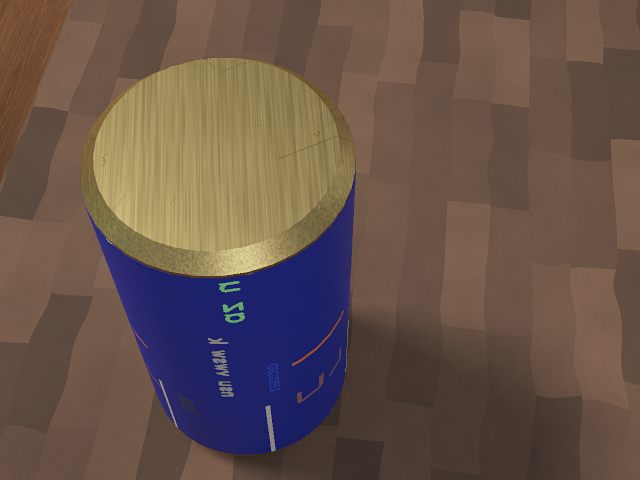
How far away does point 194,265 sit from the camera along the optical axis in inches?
7.90

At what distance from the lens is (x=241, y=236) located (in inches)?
7.95

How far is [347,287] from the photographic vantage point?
9.97 inches

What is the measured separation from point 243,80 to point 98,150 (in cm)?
4.0

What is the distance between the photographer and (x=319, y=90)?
0.229 meters

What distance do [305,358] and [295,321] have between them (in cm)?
2.5

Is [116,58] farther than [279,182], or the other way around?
[116,58]

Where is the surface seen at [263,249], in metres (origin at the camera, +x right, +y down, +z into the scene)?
(-0.012, 0.002, 0.202)

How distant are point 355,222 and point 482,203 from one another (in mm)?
50

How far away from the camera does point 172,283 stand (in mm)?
206

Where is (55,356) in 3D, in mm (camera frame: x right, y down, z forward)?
(-93, 41, 321)

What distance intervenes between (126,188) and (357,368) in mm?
135

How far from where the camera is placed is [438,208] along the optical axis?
35.5 cm

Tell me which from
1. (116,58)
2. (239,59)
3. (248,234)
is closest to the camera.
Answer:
(248,234)

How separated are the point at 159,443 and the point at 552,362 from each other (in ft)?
0.451

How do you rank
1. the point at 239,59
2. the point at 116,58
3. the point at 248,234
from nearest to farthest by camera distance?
the point at 248,234 → the point at 239,59 → the point at 116,58

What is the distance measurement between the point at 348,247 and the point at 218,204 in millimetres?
42

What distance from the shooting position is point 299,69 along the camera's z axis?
1.295ft

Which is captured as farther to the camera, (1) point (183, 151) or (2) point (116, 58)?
(2) point (116, 58)

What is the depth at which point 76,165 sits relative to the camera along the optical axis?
0.367 meters

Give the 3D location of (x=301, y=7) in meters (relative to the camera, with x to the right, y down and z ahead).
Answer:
(-0.008, -0.106, 0.416)

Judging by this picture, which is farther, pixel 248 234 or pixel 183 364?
pixel 183 364

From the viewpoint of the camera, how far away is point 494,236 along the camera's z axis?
34.7 cm
